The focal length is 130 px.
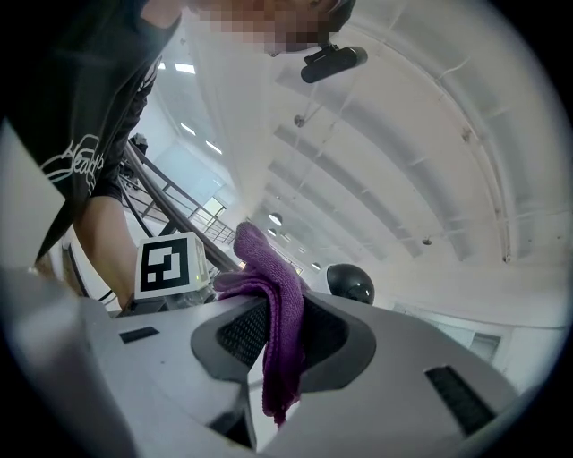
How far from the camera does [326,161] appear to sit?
10.505 feet

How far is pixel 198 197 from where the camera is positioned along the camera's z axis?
4.934 m

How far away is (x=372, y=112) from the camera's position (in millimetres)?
1568

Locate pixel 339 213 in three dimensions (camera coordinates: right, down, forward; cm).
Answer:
(187.1, -42.9, 460.5)

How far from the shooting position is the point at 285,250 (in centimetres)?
756.0

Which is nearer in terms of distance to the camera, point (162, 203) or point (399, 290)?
point (162, 203)

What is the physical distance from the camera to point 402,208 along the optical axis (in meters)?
2.632

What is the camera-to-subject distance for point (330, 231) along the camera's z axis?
218.11 inches

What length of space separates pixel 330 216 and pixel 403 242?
2.553 m

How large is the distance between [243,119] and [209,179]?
3668mm

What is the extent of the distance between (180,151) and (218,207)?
10.525ft

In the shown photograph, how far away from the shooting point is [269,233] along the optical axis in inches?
294.07

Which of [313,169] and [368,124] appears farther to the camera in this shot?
[313,169]

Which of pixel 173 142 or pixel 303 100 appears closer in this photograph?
pixel 303 100

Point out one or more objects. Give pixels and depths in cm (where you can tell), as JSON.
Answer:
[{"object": "black dome", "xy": [351, 284]}, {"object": "cloth", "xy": [278, 322], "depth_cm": 8.6}]

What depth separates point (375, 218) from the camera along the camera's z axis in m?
3.526

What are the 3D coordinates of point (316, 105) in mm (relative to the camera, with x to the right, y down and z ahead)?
(532, -2177, 1936)

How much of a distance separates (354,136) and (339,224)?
3.136 metres
